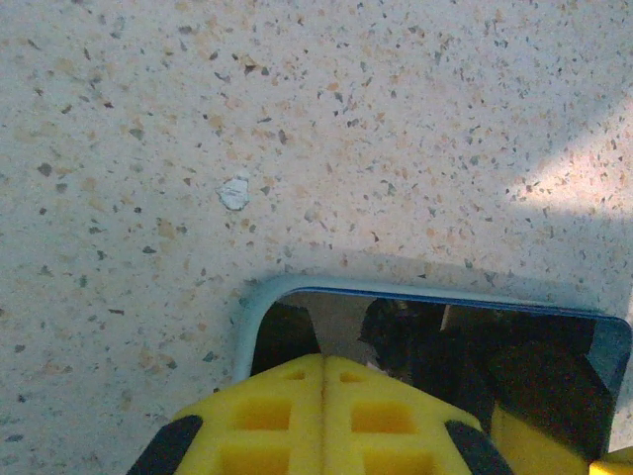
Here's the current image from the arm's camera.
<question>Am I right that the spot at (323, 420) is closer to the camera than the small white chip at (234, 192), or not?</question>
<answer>yes</answer>
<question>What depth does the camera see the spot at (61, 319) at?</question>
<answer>8.1 centimetres</answer>
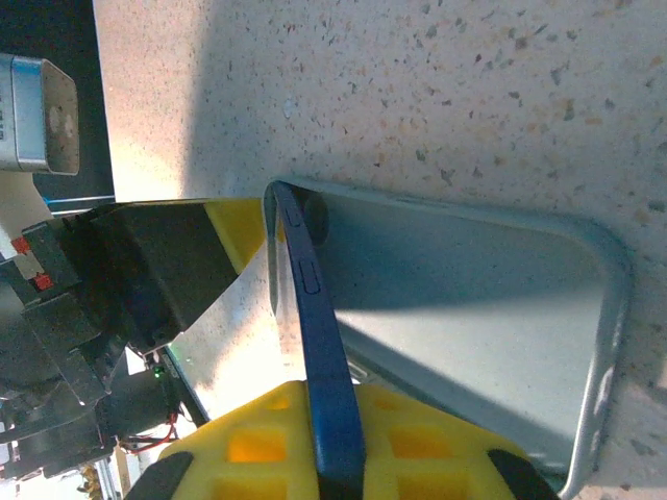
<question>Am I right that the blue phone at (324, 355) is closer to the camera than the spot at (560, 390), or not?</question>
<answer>yes</answer>
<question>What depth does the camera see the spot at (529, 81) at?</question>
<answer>9.8 centimetres</answer>
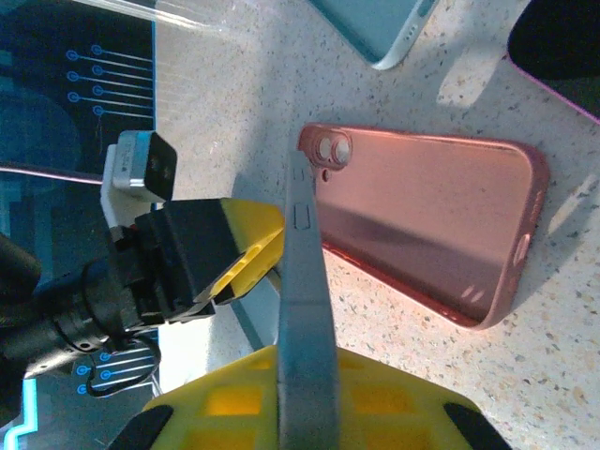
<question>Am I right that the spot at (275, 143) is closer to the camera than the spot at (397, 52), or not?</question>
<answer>no</answer>
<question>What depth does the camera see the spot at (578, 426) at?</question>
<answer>12.1 centimetres</answer>
